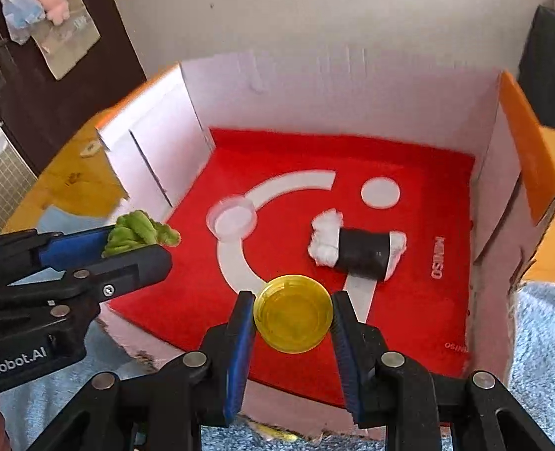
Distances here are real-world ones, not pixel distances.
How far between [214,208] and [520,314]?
258 millimetres

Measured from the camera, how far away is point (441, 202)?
22.2cm

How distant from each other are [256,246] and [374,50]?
173 mm

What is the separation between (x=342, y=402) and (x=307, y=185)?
0.586ft

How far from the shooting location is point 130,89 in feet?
4.55

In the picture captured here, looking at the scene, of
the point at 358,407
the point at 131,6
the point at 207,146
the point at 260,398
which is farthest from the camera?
the point at 131,6

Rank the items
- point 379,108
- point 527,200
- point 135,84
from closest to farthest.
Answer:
point 527,200
point 379,108
point 135,84

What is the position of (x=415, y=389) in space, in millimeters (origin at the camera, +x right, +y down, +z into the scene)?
(34, 41, 63)

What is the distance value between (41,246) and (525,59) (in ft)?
4.61

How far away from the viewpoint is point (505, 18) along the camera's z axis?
2.283 feet

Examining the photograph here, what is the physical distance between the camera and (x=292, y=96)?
0.809 ft

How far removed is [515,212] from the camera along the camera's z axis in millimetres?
129

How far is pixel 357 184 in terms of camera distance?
254 millimetres

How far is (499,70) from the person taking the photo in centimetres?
14.9

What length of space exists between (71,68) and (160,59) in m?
0.50

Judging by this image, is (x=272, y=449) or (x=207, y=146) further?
(x=207, y=146)

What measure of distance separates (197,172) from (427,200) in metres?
0.22

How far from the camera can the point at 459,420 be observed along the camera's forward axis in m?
0.06

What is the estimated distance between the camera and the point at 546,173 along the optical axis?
0.289ft

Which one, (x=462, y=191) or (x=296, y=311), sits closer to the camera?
(x=296, y=311)

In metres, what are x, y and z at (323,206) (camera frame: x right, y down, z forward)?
(0.037, -0.016, 0.247)

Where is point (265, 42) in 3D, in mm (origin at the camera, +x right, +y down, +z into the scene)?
(-60, -783, 1148)

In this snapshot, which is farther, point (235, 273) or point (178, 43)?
point (178, 43)
